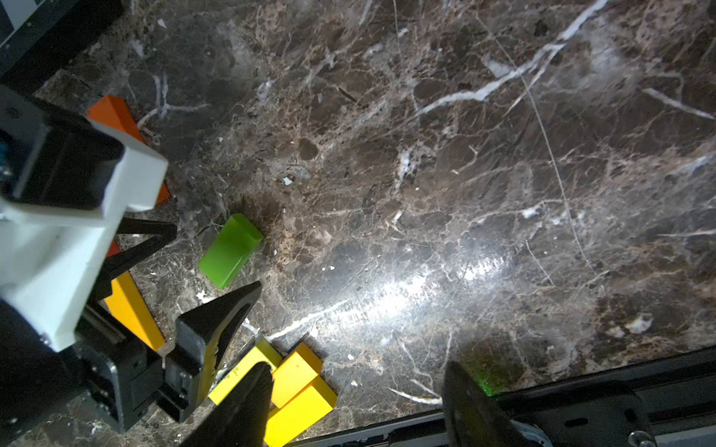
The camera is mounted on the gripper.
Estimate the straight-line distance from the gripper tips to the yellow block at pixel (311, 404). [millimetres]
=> Around 179 millimetres, I'd say.
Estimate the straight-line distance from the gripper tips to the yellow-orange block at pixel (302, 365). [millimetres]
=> Around 157 millimetres, I'd say.
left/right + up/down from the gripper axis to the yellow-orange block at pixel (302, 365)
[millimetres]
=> You'd move 49 millimetres to the left and 119 millimetres down.
